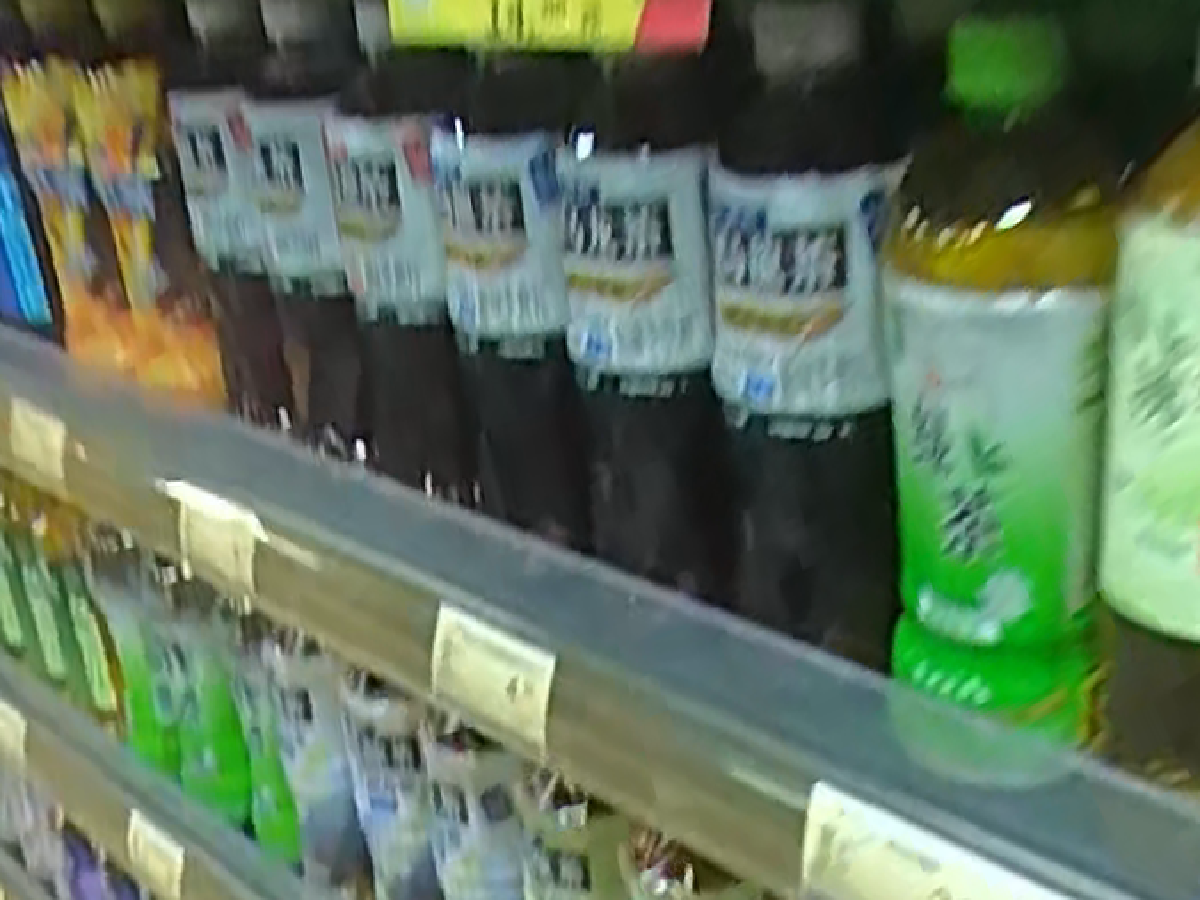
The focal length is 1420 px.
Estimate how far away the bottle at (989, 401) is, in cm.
38.5
